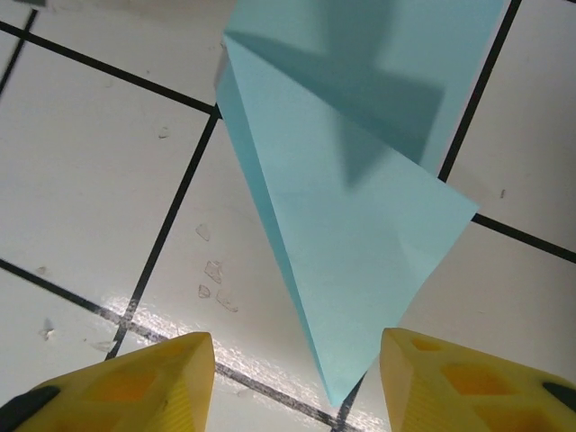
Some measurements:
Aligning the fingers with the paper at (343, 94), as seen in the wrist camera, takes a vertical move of 2.1 inches up.
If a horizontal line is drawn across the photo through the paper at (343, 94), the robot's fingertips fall below it.
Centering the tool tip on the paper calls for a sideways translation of 0.8 inches right.
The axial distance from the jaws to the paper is 3.6 inches.
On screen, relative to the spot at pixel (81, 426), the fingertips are higher.
